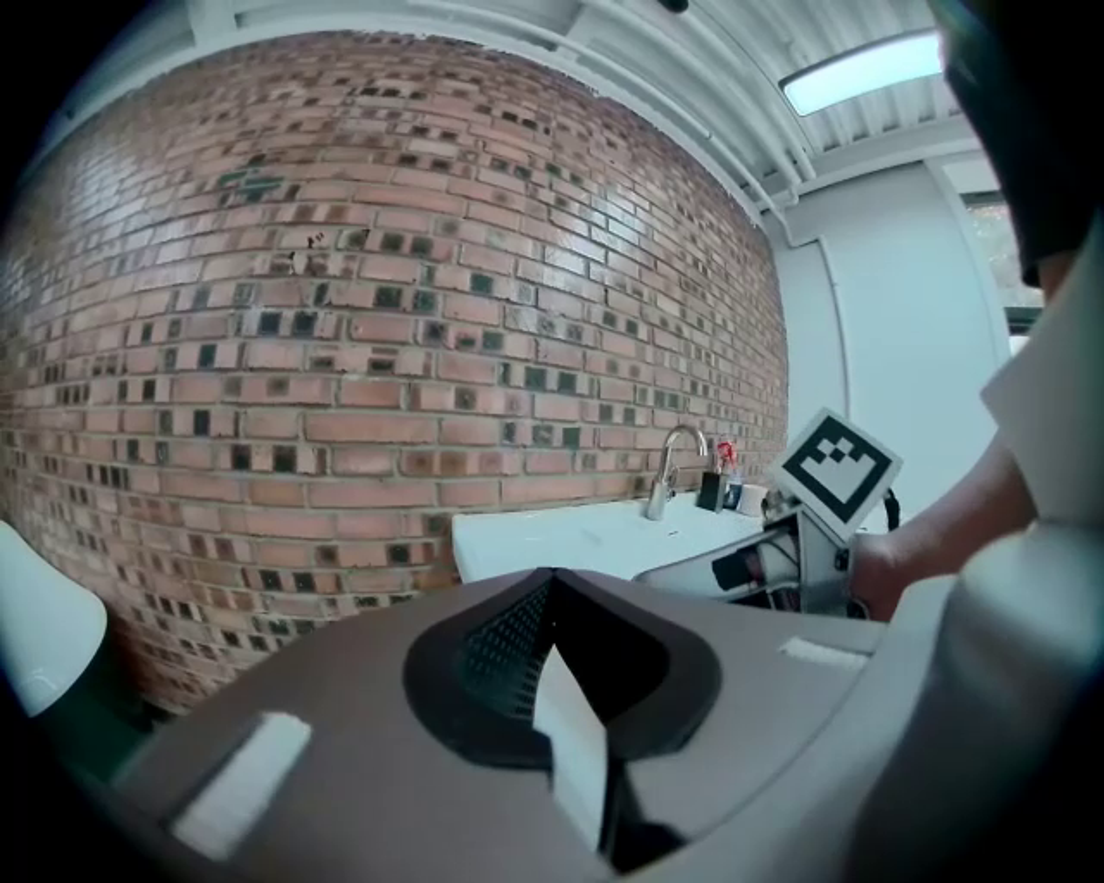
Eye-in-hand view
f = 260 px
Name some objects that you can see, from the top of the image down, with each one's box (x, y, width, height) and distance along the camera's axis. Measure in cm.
1. silver faucet: [645, 424, 62, 97]; 63.6 cm
2. white cup: [737, 485, 31, 32]; 72.1 cm
3. white sink: [452, 493, 309, 88]; 53.6 cm

